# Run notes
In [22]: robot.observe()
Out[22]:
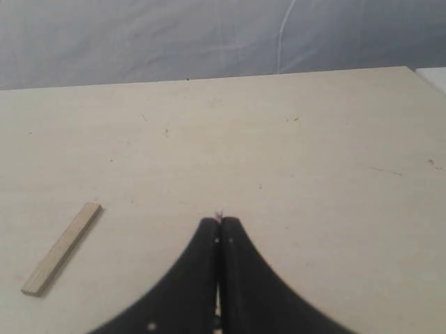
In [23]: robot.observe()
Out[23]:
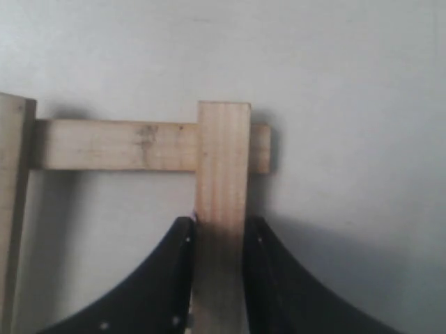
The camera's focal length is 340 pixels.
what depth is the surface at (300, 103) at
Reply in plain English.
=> Maybe 0.124 metres.
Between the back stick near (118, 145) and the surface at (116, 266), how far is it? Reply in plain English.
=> roughly 0.052 metres
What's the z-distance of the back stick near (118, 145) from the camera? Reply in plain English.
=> Its depth is about 0.110 metres.
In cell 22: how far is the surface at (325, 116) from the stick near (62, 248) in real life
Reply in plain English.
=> Approximately 0.403 metres.
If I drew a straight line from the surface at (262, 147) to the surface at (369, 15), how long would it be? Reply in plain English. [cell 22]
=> Approximately 0.474 metres.
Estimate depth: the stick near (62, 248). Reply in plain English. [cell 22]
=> The camera is 0.343 metres from the stick near (62, 248).
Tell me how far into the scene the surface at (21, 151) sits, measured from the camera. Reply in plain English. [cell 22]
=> Depth: 0.495 metres.
